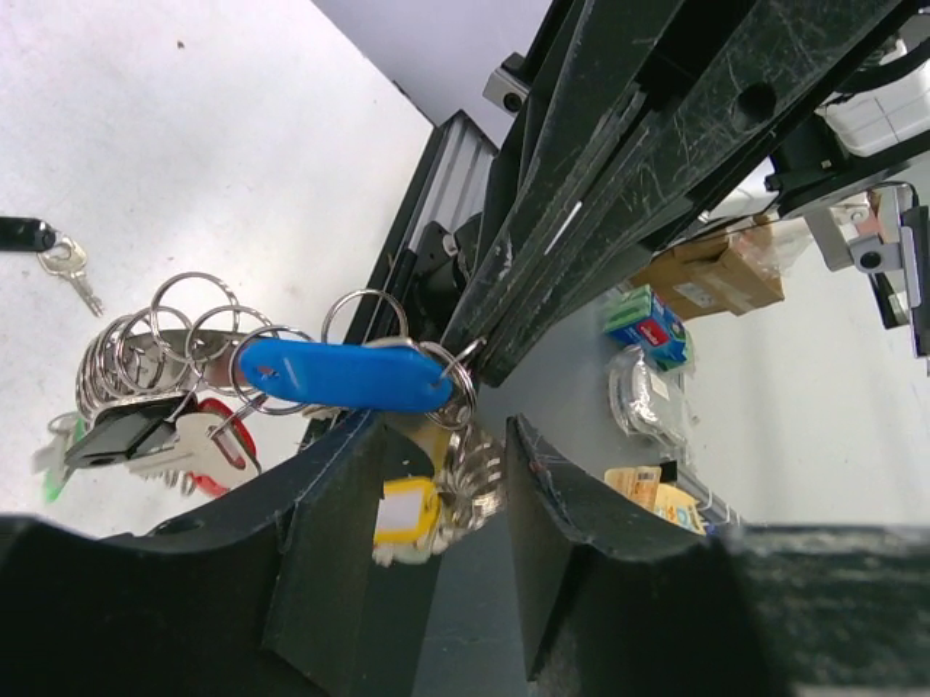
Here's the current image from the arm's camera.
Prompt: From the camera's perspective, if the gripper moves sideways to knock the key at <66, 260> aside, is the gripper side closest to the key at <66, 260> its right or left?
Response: left

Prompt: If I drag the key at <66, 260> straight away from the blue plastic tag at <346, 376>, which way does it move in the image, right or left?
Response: left

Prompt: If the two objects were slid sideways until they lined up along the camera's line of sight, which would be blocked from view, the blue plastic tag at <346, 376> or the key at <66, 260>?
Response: the key

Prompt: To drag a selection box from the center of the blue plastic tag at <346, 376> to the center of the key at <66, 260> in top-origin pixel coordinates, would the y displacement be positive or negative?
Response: negative

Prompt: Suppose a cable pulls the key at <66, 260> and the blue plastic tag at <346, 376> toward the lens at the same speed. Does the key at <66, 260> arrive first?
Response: no

